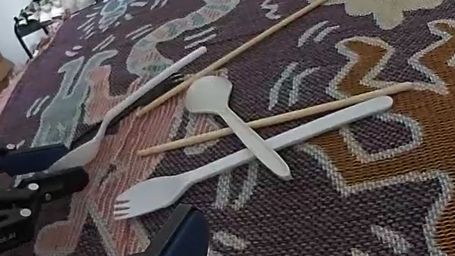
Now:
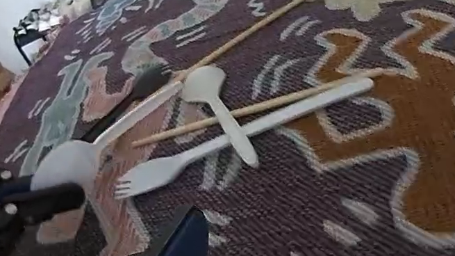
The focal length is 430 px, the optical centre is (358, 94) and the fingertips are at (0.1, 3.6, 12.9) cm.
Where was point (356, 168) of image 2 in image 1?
[385, 192]
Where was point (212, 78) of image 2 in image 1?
[219, 89]
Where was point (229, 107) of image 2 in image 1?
[243, 118]
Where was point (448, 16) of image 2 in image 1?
out of view
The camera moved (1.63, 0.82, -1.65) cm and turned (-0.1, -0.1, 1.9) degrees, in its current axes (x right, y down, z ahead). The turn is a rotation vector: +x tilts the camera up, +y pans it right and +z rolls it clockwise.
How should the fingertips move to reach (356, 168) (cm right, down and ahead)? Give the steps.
In image 1: (385, 192)
Lens distortion: small
With the camera's turn undone = (385, 192) rotated by (0.1, 0.1, -1.9) degrees = (389, 190)
Shift in x = 389 - 356 = 33 px
Pixels from centre = 389 - 358 = 31 px
Depth = (focal length * move right - pixels from centre * move ahead) / shift = (430 * 1.63 - 31 * (-1.65)) / 33 = (700.9 - (-51.15)) / 33 = 752.05 / 33 = 22.8 cm
Right of the camera = (x - centre x) * depth / focal length = (356 - 358) * 22.8 / 430 = -0.1 cm
Down from the camera = (y - centre y) * depth / focal length = (168 - 94) * 22.8 / 430 = 3.9 cm
Offset = (right, down, depth) - fingertips = (-0.1, 3.9, 22.8) - (0.1, 3.6, 12.9) = (-0.2, 0.3, 9.9) cm
Is that point where the fingertips would close? no
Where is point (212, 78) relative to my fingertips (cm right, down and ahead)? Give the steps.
In image 1: (219, 89)
Lens distortion: too large to triangulate
Depth by eye: about 31.5 cm
Right of the camera: about -11.2 cm
Down from the camera: about -1.2 cm
Offset = (right, down, depth) - fingertips = (-11.2, -1.2, 31.5) - (0.1, 3.6, 12.9) = (-11.3, -4.8, 18.6) cm
Is that point where the fingertips would close? no
